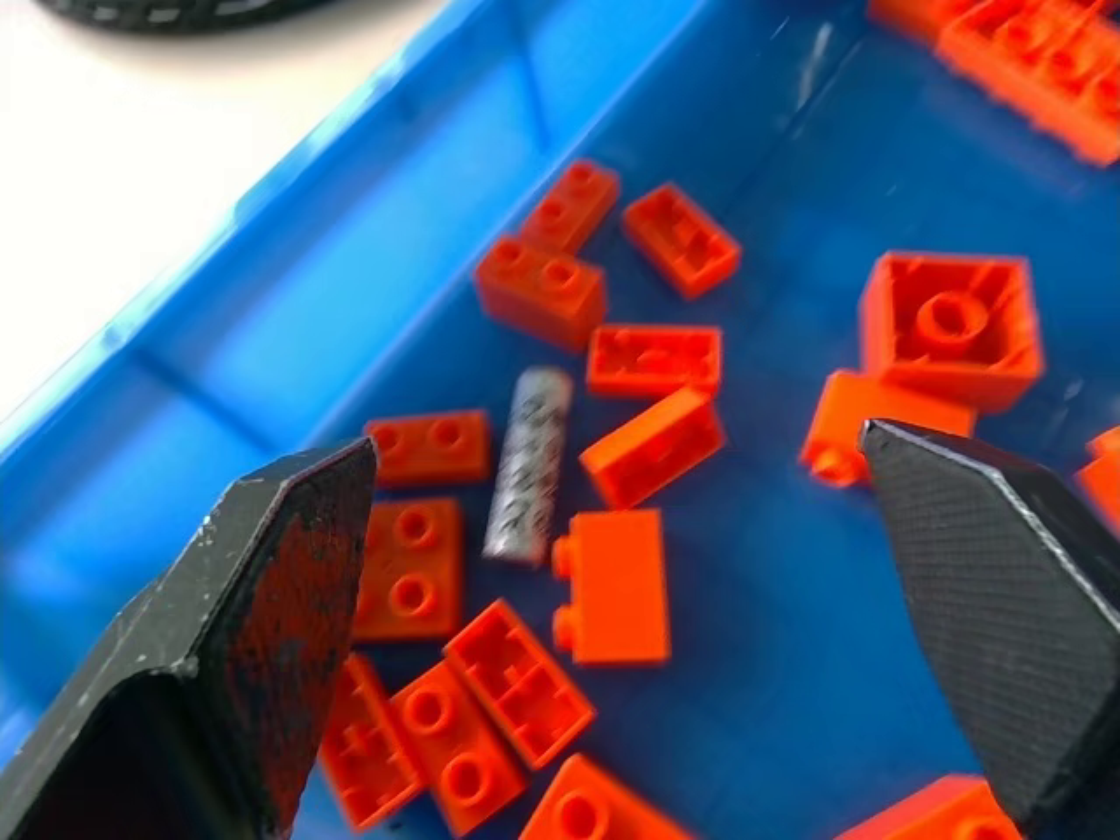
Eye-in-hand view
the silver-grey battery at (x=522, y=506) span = 2 in
